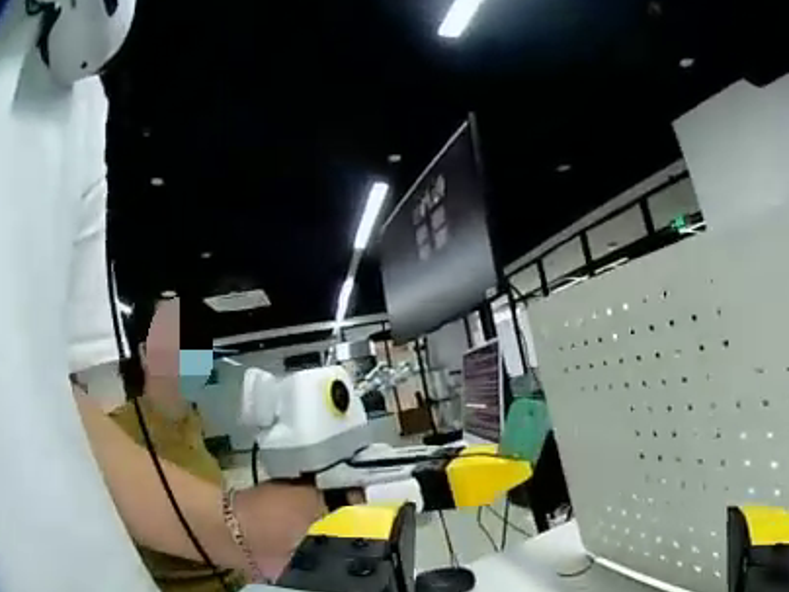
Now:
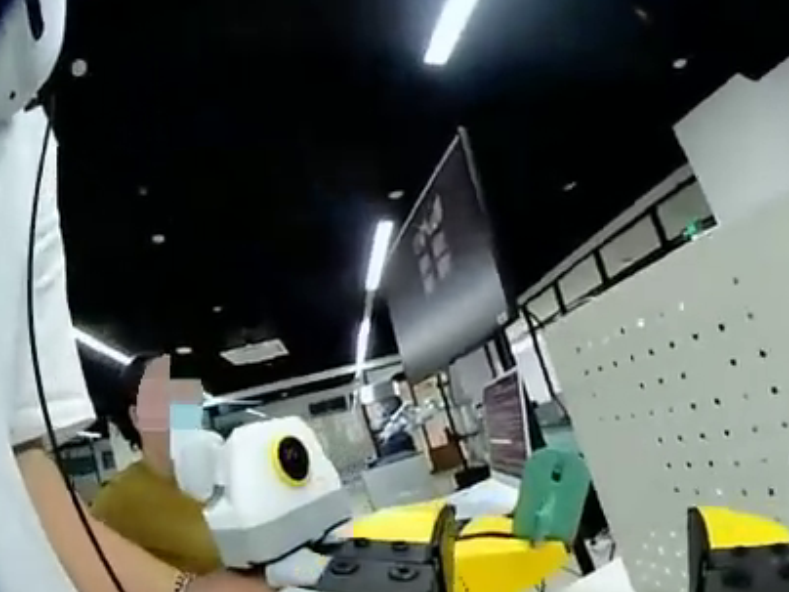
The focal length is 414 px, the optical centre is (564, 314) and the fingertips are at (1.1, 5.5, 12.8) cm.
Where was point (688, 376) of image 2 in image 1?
[662, 356]
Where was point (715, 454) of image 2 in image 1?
[682, 427]
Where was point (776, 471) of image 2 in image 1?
[738, 446]
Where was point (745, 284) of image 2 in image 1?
[723, 283]
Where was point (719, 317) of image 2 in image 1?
[697, 309]
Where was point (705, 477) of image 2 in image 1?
[670, 446]
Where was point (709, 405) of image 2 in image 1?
[680, 383]
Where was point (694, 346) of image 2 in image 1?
[670, 332]
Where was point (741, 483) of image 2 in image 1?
[702, 454]
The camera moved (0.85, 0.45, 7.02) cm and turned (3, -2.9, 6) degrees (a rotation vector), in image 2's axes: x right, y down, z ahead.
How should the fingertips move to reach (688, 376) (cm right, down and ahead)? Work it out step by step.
In image 1: (662, 356)
Lens distortion: too large to triangulate
Depth by eye ≈ 30.9 cm
Right of the camera ≈ 9.6 cm
Down from the camera ≈ 4.8 cm
Offset = (right, down, depth) - fingertips = (9.6, 4.8, 30.9) - (1.1, 5.5, 12.8) = (8.5, -0.7, 18.1) cm
Between the fingers? no
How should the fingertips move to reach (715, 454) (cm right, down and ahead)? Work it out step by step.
In image 1: (682, 427)
Lens distortion: too large to triangulate
Depth by eye ≈ 29.7 cm
Right of the camera ≈ 11.9 cm
Down from the camera ≈ 11.0 cm
Offset = (right, down, depth) - fingertips = (11.9, 11.0, 29.7) - (1.1, 5.5, 12.8) = (10.8, 5.5, 16.9) cm
Between the fingers? no
